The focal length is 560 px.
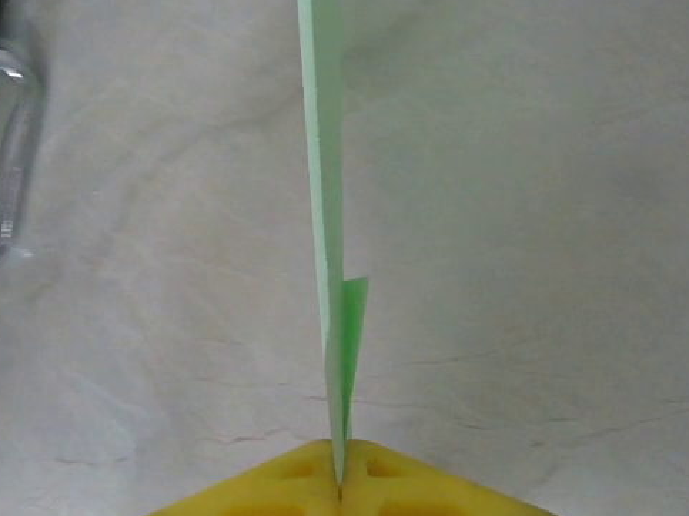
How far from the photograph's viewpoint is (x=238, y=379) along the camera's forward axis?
0.224 meters

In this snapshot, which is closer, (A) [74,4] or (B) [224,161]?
(B) [224,161]

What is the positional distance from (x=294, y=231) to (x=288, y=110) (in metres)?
0.044

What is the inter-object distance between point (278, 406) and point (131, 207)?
10.6 centimetres

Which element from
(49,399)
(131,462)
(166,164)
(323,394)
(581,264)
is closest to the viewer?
(581,264)

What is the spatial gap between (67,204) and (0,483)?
168 millimetres

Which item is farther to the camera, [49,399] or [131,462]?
[49,399]

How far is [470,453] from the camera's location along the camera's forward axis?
0.186 metres

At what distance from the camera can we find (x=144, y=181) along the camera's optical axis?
235 mm

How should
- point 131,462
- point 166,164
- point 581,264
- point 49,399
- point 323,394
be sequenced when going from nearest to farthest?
point 581,264 → point 323,394 → point 166,164 → point 131,462 → point 49,399

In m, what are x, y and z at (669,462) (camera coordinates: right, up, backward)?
(0.094, -0.059, -0.161)

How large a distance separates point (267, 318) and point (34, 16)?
0.179 metres

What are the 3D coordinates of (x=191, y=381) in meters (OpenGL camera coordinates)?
(-0.064, -0.052, -0.235)

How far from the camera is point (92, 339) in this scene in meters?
0.259

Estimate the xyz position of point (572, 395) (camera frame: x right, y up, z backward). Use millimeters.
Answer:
(69, -42, -170)

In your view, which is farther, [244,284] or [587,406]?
[244,284]

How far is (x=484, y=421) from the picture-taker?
0.183 meters

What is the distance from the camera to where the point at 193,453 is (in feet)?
0.783

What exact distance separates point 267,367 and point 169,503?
0.089m

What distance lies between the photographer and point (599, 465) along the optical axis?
169 mm

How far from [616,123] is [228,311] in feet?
0.495

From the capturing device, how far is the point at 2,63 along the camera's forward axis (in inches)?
9.48

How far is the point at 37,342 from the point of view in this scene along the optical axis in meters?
0.276
